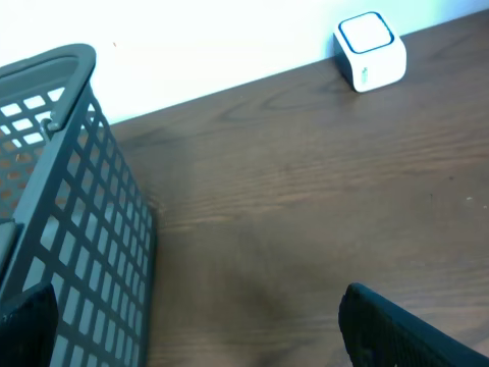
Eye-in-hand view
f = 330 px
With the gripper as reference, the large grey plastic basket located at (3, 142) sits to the left.
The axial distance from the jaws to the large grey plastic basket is 35cm.
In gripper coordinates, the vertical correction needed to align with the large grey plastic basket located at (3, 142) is 7cm down.
